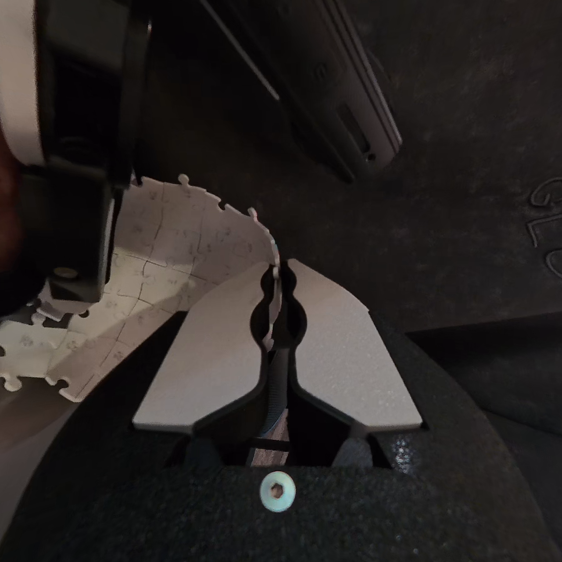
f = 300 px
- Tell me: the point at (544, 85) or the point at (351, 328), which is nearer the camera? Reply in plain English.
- The point at (351, 328), it seems.
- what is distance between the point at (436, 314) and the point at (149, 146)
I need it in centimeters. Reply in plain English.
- That's roughly 25.5 centimetres.
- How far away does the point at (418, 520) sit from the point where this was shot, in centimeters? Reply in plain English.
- Around 4.5 centimetres.
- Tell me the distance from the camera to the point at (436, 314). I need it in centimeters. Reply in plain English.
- Its depth is about 24.0 centimetres.
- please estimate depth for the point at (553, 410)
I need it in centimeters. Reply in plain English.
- 22.8 centimetres, roughly.
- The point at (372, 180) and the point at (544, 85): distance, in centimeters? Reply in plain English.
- I get 10.3 centimetres.
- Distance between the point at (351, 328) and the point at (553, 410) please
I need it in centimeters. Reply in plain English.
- About 25.2 centimetres.
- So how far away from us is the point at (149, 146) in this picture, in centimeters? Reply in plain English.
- I'd say 21.5 centimetres.
